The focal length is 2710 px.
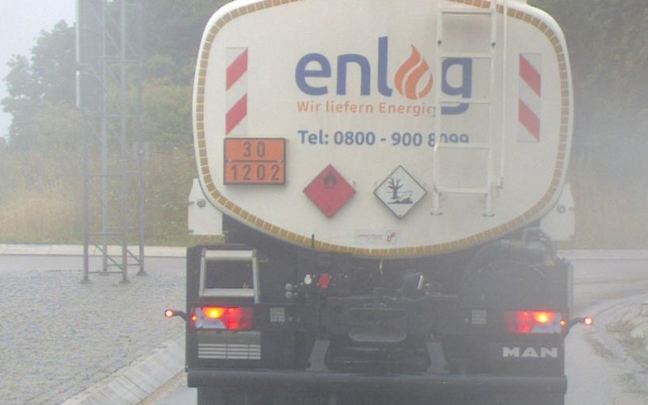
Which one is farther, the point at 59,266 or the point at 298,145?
the point at 298,145

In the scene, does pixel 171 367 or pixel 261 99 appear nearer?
pixel 171 367

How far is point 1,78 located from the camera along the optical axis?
45.8 ft

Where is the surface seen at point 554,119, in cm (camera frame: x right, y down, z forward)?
(144, -51, 1690)

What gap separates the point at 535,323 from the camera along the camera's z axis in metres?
16.4

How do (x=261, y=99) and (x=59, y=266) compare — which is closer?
(x=59, y=266)

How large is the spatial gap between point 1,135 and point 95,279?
3010 millimetres

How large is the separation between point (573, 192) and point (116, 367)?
3.95 meters

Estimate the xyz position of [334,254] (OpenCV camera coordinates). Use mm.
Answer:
(66, 327, 16957)

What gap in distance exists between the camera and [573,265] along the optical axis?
16.8m

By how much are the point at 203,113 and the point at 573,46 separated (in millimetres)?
2328

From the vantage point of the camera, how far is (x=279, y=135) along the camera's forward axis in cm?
1693

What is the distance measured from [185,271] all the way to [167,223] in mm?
316

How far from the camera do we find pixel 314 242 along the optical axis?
55.3ft

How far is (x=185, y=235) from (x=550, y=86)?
2.45m

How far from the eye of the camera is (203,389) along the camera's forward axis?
16.8m

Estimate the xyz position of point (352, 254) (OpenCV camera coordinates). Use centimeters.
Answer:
(18, 33, 1689)

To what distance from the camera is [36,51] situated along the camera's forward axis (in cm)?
1392

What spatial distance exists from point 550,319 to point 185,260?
90.9 inches

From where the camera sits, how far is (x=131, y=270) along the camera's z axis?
1684cm

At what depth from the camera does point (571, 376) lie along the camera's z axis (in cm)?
1679
